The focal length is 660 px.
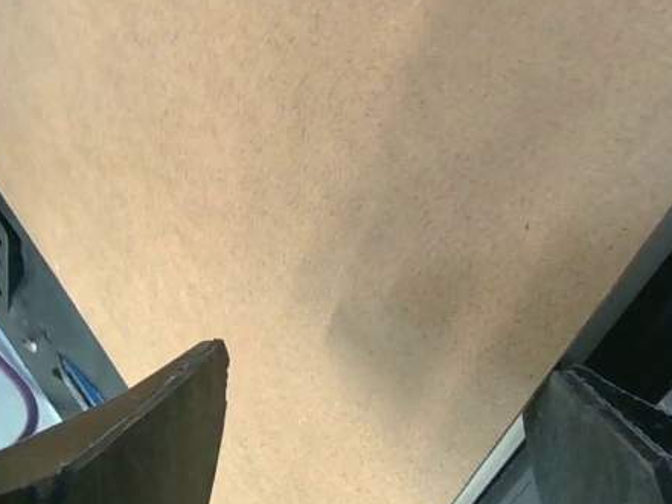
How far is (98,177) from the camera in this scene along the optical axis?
0.910ft

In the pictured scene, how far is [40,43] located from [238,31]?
0.134 metres

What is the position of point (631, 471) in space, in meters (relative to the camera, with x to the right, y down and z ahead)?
(0.038, 0.028, 0.080)

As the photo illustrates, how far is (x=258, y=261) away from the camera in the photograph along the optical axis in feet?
0.684

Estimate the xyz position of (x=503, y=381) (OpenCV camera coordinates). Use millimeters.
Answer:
(40, 31, 153)

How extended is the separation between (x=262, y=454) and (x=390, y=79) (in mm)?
147

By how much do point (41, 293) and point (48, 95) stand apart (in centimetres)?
12.9

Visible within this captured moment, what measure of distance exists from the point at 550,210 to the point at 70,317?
289mm

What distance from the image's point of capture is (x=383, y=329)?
176 millimetres

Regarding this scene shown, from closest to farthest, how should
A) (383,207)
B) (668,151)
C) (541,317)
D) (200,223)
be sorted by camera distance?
(668,151) → (541,317) → (383,207) → (200,223)

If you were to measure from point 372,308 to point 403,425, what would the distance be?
0.034 m

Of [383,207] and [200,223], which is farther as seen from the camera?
[200,223]

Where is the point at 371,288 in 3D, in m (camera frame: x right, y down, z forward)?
(0.010, 0.010, 0.176)

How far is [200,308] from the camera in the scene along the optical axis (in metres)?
0.242

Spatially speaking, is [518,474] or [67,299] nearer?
[518,474]

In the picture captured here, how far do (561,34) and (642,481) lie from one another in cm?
8.6

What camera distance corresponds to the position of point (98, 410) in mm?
103

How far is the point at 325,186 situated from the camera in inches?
7.03

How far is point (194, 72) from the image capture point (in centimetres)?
20.8

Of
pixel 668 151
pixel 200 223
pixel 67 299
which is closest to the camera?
pixel 668 151

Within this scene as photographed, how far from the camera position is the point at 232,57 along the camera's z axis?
193mm

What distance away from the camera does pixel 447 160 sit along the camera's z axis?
0.491 feet

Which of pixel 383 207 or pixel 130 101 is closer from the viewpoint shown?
pixel 383 207
